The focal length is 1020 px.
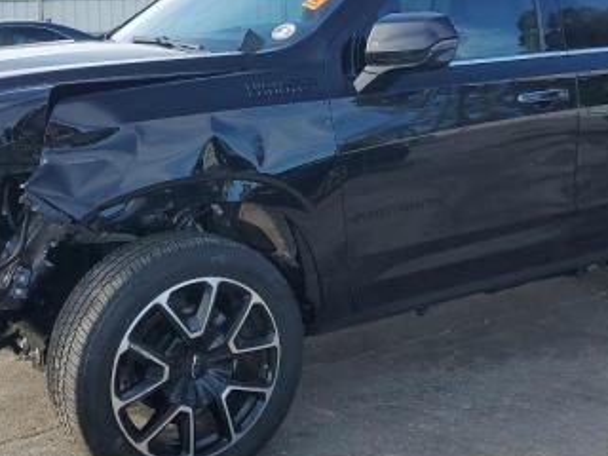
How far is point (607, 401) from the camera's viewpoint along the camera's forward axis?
419cm

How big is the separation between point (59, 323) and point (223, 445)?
2.35 feet

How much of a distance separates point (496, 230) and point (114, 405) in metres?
1.73

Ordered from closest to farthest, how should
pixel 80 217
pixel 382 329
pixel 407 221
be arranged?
pixel 80 217
pixel 407 221
pixel 382 329

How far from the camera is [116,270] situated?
3293 millimetres

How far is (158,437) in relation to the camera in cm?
348

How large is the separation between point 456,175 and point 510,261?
540 millimetres

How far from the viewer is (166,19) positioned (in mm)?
4527

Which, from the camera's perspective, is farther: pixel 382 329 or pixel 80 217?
pixel 382 329

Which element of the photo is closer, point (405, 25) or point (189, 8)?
point (405, 25)

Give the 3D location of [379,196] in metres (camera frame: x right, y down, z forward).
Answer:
(0.28, -0.12, 3.78)

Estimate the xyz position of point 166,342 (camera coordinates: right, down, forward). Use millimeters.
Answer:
(-460, 385, 3444)

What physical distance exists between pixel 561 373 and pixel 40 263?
2404 mm

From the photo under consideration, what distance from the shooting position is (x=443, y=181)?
3.93m

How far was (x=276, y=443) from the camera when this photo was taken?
3886 mm

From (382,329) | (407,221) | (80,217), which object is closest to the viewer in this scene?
(80,217)

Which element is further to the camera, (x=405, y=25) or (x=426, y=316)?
(x=426, y=316)

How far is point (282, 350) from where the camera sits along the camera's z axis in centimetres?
361

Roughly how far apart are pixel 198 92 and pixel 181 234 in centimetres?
48

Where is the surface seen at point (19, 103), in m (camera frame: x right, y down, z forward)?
(-0.87, -0.38, 3.16)

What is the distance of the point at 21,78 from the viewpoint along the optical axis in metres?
3.26

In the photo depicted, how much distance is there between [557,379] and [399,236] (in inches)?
44.7

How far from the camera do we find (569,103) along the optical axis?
426cm
